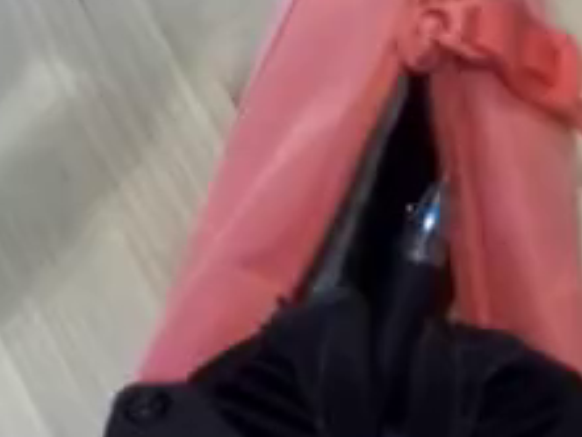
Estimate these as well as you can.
Operator: Depth of the bag at <322, 117> from the viewer?
a) 300 millimeters
b) 426 millimeters
c) 211 millimeters
Robot: c
Operator: how far is it the spot at <117, 159> to the dark pen at <417, 243>
a) 214 millimeters
b) 73 millimeters
c) 125 millimeters
d) 367 millimeters
Robot: c
Operator: Is it the case that the spot at <341, 146> is closer to the camera than the spot at <88, 396>?
a) Yes
b) No
Robot: a
Operator: Compute the norm of the vector from the spot at <277, 264> to the spot at <551, 232>.
a) 60 millimeters
b) 39 millimeters
c) 26 millimeters
Robot: a
Operator: Check: the dark pen at <417, 243> nearer than 80 millimeters to camera?
a) Yes
b) No
Robot: b
Operator: Please tell me whether the spot at <246, 377> or the spot at <277, 264> is farther from the camera.
a) the spot at <246, 377>
b) the spot at <277, 264>
Robot: b
Operator: Please report the distance between the lens and the spot at <117, 159>.
a) 475 millimeters
b) 294 millimeters
Robot: b
